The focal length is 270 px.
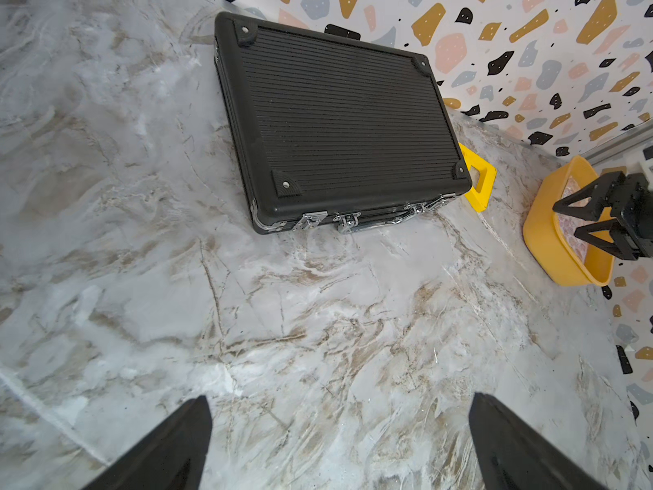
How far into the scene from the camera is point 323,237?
0.321 metres

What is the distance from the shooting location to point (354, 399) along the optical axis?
0.283 meters

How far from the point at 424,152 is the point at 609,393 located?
1.811 feet

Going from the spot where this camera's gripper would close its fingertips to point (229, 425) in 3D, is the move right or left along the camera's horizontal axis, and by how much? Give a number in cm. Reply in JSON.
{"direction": "left", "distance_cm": 8.8}

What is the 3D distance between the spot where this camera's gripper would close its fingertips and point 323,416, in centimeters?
20.4

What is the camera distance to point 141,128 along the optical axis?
280 millimetres

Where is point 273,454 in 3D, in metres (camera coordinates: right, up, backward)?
(-0.047, -0.176, -0.243)

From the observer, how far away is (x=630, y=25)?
39.4 cm

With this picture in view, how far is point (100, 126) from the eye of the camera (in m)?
0.267

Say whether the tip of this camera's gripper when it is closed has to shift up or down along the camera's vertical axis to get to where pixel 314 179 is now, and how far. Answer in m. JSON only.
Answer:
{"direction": "up", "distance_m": 0.111}

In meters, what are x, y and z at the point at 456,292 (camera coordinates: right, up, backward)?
(0.187, -0.064, -0.380)

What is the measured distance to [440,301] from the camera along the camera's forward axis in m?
0.364

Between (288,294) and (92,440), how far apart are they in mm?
177

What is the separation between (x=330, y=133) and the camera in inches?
11.29

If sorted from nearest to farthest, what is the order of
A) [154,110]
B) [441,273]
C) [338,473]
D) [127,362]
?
1. [127,362]
2. [338,473]
3. [154,110]
4. [441,273]

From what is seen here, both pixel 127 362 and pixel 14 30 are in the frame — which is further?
pixel 14 30

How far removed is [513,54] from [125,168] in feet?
1.828

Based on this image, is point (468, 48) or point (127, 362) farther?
point (468, 48)

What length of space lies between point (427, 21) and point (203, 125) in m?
0.339

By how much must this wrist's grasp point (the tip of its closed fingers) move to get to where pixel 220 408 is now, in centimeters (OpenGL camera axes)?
(-9.6, -7.9, -14.5)

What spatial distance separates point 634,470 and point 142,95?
893 mm

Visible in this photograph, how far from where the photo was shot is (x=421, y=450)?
0.296 m

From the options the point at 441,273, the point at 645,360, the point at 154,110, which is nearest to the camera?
the point at 154,110

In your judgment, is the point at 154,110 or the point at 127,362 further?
the point at 154,110

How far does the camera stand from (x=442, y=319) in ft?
1.171

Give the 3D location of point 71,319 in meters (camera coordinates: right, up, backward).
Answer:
(-0.194, -0.054, -0.220)

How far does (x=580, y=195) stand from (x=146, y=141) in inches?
21.90
